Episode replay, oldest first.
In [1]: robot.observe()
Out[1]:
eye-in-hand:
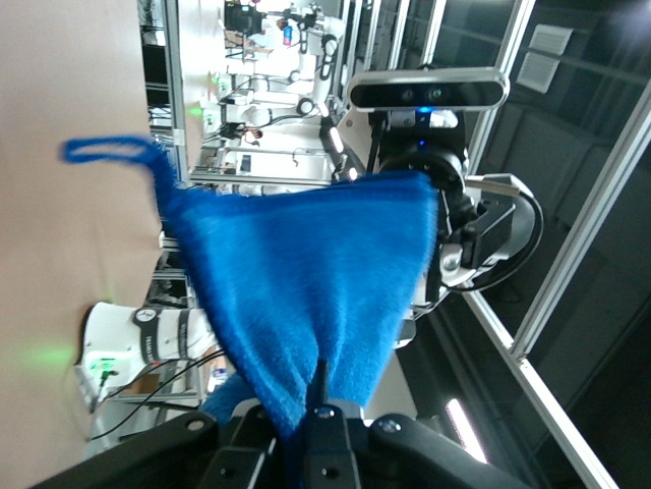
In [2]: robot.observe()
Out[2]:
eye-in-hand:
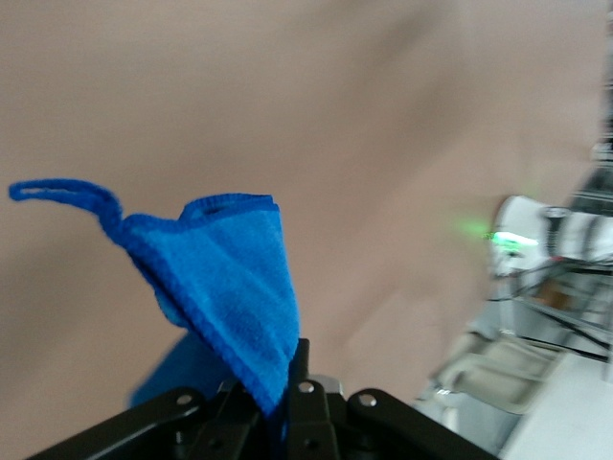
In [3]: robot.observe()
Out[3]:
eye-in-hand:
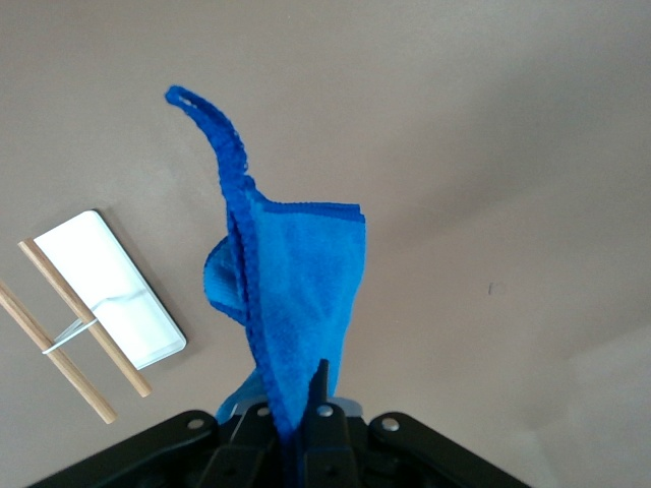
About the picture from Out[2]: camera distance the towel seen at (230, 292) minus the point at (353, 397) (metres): 0.028
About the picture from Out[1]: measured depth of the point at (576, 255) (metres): 0.997
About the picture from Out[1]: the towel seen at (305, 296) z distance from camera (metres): 0.152
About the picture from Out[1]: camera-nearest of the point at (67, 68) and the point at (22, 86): point at (22, 86)
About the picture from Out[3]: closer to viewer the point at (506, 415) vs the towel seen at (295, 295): towel seen at (295, 295)
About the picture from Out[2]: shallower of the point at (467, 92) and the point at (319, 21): point at (319, 21)
